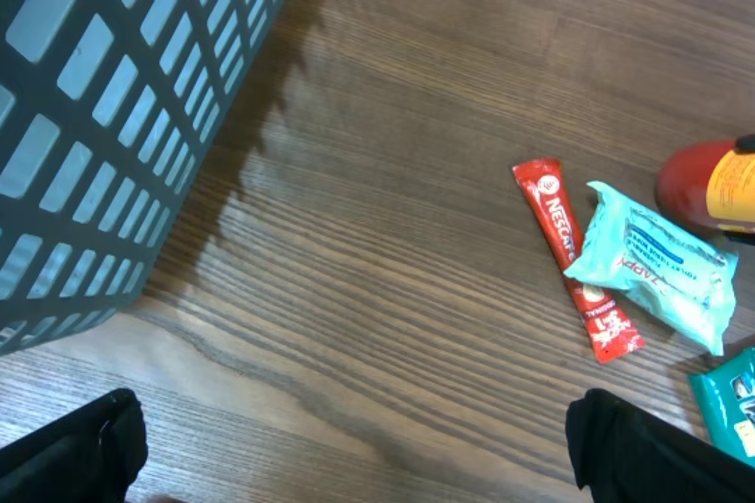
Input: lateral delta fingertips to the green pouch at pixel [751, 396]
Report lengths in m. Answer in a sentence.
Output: The lateral move that lines the hand up with the green pouch at pixel [751, 396] is 0.269 m right.
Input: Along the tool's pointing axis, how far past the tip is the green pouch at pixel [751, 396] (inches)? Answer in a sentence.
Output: The fingertips would come level with the green pouch at pixel [751, 396] after a forward move of 6.6 in.
